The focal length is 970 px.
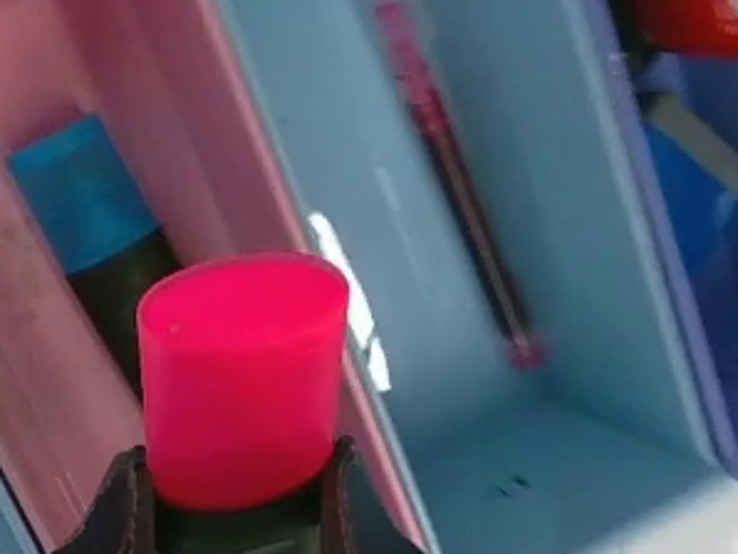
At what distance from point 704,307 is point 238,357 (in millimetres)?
242

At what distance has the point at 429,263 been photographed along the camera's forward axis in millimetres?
283

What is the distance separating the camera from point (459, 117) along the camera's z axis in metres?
0.28

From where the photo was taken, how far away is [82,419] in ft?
0.83

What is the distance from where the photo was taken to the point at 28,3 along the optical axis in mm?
237

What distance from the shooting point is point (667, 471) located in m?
0.24

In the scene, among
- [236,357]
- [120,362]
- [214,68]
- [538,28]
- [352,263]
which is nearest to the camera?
[236,357]

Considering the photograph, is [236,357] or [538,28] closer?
[236,357]

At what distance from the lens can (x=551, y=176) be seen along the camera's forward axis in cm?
24.9

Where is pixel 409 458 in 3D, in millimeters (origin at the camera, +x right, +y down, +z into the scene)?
(12, 54, 287)

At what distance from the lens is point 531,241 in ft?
0.89

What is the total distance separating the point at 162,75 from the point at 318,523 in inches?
6.14

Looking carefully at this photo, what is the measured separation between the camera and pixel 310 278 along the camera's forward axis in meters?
0.12

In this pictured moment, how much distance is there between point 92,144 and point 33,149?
0.047ft

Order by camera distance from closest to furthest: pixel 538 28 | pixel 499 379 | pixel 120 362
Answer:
pixel 538 28 < pixel 120 362 < pixel 499 379

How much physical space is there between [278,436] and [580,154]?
138mm

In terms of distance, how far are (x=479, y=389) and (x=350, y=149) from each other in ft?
0.27

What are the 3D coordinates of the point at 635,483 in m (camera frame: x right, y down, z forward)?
(0.065, 0.051, 0.246)

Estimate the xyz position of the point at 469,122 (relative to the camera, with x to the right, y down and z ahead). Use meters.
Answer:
(0.026, -0.042, 0.272)

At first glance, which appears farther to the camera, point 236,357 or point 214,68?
point 214,68

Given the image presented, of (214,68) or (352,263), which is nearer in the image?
(214,68)

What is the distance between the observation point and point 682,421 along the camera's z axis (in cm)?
24.2

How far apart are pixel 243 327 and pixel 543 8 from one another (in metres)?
0.14
